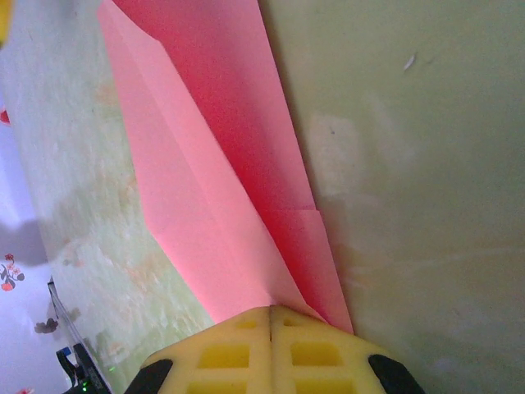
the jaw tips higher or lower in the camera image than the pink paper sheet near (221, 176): Lower.
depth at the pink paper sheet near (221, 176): 95 mm.
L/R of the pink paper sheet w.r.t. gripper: Left.
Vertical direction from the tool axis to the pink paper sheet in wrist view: Up.
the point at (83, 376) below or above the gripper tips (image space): Below.
